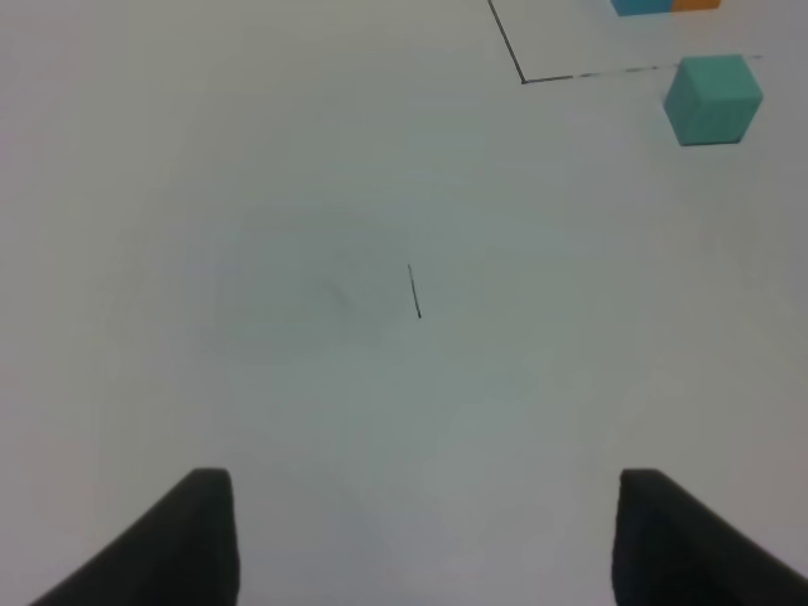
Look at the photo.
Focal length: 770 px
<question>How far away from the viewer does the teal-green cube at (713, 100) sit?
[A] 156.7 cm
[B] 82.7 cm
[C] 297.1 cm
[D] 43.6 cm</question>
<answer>[D] 43.6 cm</answer>
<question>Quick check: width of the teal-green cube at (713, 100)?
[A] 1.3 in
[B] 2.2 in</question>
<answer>[B] 2.2 in</answer>
